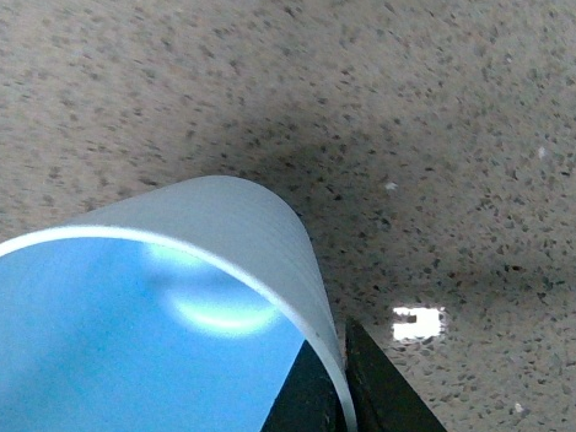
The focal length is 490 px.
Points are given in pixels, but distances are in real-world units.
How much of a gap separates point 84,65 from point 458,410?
178 mm

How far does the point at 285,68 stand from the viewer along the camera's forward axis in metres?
0.165

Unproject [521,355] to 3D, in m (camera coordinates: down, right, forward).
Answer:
(0.047, 0.079, 0.166)

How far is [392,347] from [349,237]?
0.135 ft

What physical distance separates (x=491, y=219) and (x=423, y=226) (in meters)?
0.023

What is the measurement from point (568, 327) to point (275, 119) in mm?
121

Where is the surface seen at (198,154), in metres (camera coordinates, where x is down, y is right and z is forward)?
(-0.021, -0.031, 0.169)

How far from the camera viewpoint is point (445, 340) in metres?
0.167

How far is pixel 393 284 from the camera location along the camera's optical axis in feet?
0.549

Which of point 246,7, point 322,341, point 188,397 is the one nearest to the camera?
point 322,341

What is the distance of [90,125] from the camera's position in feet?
0.562

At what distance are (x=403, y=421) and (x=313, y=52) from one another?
0.417ft

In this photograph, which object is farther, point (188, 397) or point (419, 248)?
point (419, 248)

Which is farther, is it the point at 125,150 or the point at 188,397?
the point at 125,150

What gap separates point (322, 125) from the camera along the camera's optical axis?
0.543 feet

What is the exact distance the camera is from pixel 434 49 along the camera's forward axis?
162 mm

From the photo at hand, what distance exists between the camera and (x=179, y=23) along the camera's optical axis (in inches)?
6.58

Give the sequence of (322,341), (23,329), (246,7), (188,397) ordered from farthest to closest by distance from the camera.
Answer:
1. (246,7)
2. (188,397)
3. (23,329)
4. (322,341)

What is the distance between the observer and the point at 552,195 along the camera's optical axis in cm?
16.2

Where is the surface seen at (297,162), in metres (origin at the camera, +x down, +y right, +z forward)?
(-0.018, 0.003, 0.167)

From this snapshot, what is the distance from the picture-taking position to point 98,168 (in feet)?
0.564

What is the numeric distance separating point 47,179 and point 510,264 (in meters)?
0.164

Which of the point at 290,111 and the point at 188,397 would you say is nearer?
the point at 188,397
